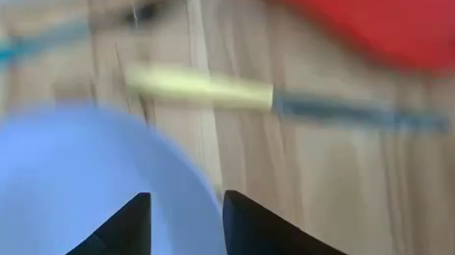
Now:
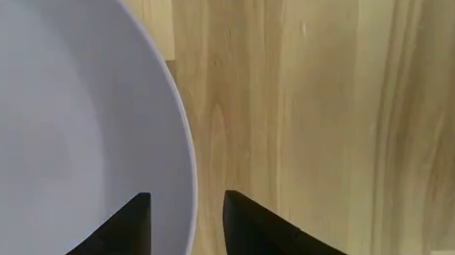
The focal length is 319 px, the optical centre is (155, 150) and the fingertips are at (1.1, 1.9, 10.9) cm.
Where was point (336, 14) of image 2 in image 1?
[338, 157]
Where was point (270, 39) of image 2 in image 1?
[292, 176]
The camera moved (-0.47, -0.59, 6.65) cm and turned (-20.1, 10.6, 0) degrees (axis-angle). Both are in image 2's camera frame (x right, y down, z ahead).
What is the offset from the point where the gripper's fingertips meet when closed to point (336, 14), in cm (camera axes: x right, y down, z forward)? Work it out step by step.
Match in image 1: (338, 157)
Lens distortion: small
With the camera's turn undone = (338, 157) rotated by (20.1, -10.6, 0) degrees = (273, 45)
Shift in x = 273 - 336 = -63 px
Pixels from centre = 273 - 155 = 118 px
Depth = (focal length * move right - pixels from centre * move ahead) / shift = (319 * (-0.47) - 118 * 6.65) / (-63) = (-149.93 - 784.7) / (-63) = -934.63 / (-63) = 14.8 cm
Right of the camera = (x - centre x) * depth / focal length = (336 - 155) * 14.8 / 319 = 8.4 cm
Down from the camera = (y - centre y) * depth / focal length = (14 - 150) * 14.8 / 319 = -6.3 cm
From the fingertips = (right, down, depth) - fingertips = (8.4, -6.3, 14.8) - (1.1, 1.9, 10.9) = (7.3, -8.2, 3.9) cm
Is that point where the fingertips would close? no
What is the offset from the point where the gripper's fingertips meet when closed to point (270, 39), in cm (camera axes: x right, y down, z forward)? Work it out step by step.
Match in image 1: (292, 176)
Lens distortion: small
With the camera's turn undone = (292, 176) rotated by (20.1, -10.6, 0) degrees = (229, 63)
Shift in x = 229 - 270 = -41 px
Pixels from centre = 229 - 155 = 74 px
Depth = (focal length * move right - pixels from centre * move ahead) / shift = (319 * (-0.47) - 74 * 6.65) / (-41) = (-149.93 - 492.1) / (-41) = -642.03 / (-41) = 15.7 cm
Right of the camera = (x - centre x) * depth / focal length = (270 - 155) * 15.7 / 319 = 5.7 cm
Down from the camera = (y - centre y) * depth / focal length = (39 - 150) * 15.7 / 319 = -5.5 cm
From the fingertips = (right, down, depth) - fingertips = (5.7, -5.5, 15.7) - (1.1, 1.9, 10.9) = (4.6, -7.4, 4.8) cm
Is that point where the fingertips would close? no
